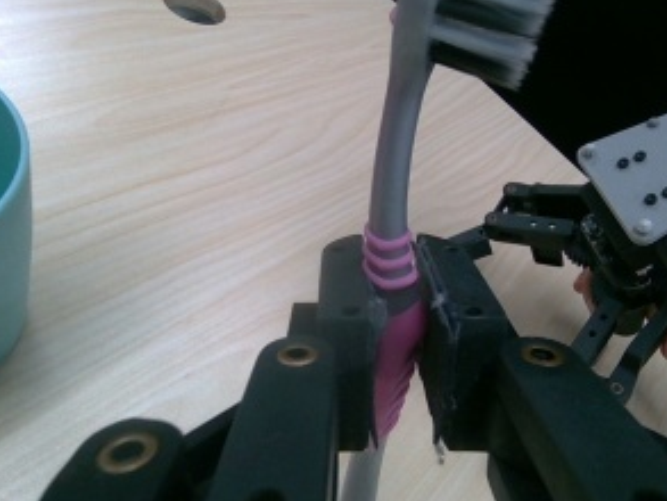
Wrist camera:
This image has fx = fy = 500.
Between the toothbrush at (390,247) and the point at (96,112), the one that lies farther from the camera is the point at (96,112).
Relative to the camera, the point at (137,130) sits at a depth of 29.8 centimetres.
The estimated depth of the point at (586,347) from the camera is 23.9 centimetres.
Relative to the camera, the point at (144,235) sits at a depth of 26.0 centimetres.
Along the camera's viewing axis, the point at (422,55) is 7.4 centimetres out.
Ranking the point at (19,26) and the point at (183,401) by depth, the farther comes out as the point at (19,26).
